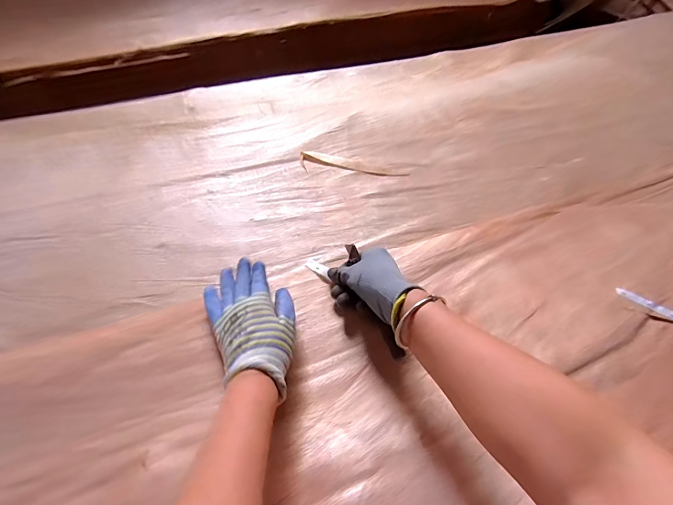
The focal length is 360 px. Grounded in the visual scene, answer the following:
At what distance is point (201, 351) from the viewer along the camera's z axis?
0.425m

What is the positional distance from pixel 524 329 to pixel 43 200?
0.720m

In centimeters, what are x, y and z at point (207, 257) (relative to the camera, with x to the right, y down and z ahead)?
(-17.8, 0.7, 49.8)

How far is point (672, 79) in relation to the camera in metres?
0.892

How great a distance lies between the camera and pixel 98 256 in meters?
0.492

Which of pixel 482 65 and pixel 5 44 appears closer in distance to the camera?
pixel 482 65

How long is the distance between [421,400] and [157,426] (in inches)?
11.30

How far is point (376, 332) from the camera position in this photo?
451 millimetres

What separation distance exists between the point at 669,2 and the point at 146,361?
9.019ft

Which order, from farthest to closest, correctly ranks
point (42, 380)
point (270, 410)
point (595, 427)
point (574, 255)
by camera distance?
point (574, 255)
point (42, 380)
point (270, 410)
point (595, 427)

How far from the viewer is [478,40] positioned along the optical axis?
5.675 ft

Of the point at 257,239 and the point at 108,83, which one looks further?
the point at 108,83

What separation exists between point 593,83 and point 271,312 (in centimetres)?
89.1

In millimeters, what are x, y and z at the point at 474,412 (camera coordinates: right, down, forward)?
(109, 126, 285)

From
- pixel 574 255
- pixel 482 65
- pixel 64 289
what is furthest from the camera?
pixel 482 65

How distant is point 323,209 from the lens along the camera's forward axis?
1.840 ft

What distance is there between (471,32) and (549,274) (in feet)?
5.360

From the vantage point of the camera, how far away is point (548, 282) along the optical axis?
0.506 meters

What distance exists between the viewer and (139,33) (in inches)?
53.89

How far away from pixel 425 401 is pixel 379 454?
0.078m

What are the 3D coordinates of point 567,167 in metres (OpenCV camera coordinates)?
(0.424, -0.156, 0.665)

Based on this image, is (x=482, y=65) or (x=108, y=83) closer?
(x=482, y=65)

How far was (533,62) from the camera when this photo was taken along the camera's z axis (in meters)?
0.821
